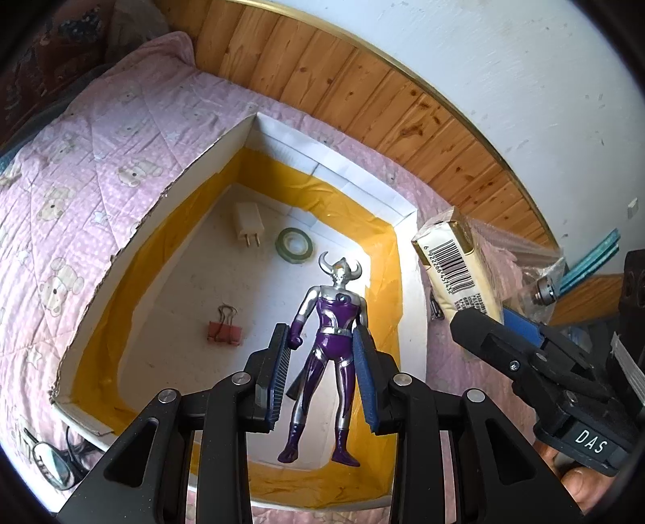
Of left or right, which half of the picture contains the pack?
Right.

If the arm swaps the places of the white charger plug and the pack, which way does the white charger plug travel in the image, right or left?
Right.

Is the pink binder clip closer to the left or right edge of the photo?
Left.

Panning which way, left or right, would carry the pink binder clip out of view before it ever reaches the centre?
Right.

